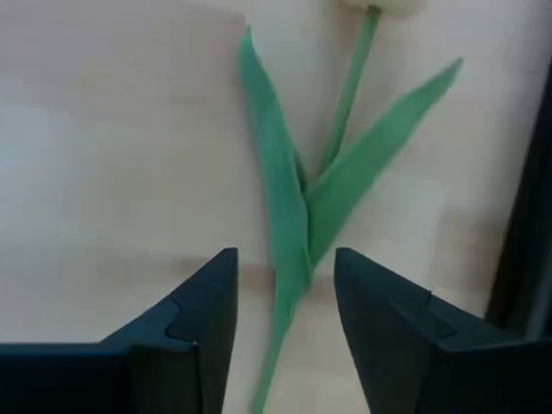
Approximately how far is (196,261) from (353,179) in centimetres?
6.6

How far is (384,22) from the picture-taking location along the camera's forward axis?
0.135 metres

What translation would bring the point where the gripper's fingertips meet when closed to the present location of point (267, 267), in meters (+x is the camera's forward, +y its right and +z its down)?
(0.035, -0.009, 0.006)

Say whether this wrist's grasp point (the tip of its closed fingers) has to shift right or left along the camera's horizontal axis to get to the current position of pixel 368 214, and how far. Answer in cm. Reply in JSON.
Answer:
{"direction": "right", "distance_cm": 3.0}

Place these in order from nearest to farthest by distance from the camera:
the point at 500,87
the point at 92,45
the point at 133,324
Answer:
the point at 133,324 → the point at 92,45 → the point at 500,87

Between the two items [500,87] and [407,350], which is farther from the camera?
[500,87]

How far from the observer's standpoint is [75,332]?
0.455ft

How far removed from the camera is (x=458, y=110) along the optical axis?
14.4 cm

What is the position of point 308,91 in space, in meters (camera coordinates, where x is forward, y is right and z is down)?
(0.135, 0.012, -0.042)

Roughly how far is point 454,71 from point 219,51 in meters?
0.088

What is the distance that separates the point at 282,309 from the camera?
0.476 feet

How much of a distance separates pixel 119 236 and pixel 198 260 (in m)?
0.030

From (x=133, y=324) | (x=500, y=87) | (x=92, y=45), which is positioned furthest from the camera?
(x=500, y=87)

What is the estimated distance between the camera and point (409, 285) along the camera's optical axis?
81 mm

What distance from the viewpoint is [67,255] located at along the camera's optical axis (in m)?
0.133

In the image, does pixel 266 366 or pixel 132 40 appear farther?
pixel 266 366

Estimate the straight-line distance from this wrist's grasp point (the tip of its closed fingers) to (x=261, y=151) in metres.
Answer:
0.046

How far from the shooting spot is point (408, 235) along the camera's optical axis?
0.491ft

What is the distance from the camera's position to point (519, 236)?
150 millimetres

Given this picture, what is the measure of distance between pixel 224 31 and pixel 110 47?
3.9cm

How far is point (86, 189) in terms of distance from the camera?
13.1 centimetres

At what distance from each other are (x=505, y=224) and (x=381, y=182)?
56 millimetres

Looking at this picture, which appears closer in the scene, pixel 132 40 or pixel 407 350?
pixel 407 350

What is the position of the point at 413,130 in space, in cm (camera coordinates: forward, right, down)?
(14.2, 5.2, -2.9)

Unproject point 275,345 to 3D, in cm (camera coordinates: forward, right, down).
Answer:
(15.0, 0.0, 5.5)

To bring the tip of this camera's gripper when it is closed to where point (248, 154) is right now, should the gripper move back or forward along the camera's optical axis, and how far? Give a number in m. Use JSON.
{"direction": "forward", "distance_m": 0.027}

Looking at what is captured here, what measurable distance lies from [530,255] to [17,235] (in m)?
0.192
